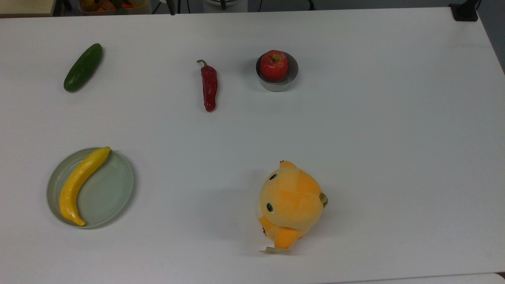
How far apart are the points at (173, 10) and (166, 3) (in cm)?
1.7
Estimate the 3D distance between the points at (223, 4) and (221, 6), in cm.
0.4
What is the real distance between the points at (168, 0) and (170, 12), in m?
0.024
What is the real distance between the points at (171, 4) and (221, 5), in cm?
9.0
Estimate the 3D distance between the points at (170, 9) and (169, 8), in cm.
0.2
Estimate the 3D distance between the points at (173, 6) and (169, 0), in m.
0.017
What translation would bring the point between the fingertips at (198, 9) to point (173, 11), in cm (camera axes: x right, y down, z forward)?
-4.4, 0.4, -0.1
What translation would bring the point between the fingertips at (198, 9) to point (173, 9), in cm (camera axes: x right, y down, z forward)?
-4.4, 0.2, -0.4
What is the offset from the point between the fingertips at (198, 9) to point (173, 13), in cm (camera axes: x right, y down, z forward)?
-4.4, 0.8, -0.2
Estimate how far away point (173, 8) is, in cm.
63.7
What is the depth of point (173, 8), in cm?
63.7
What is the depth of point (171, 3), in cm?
62.0
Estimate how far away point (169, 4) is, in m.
0.614
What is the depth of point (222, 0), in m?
0.612
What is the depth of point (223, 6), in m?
0.620
